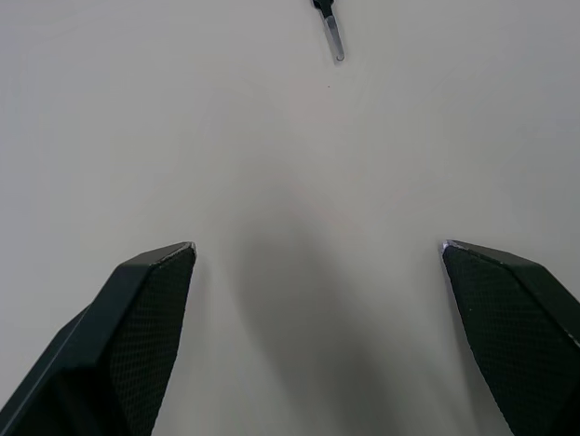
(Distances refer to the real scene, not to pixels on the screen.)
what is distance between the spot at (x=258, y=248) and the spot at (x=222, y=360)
35 millimeters

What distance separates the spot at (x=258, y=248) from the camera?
120 millimeters

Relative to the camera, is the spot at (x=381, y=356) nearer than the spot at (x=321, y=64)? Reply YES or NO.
YES

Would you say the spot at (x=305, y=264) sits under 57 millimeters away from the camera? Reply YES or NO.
NO

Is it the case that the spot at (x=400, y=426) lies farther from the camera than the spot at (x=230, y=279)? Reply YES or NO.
NO

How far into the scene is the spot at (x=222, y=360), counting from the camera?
108 millimeters

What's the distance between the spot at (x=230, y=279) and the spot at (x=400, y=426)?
63 millimeters

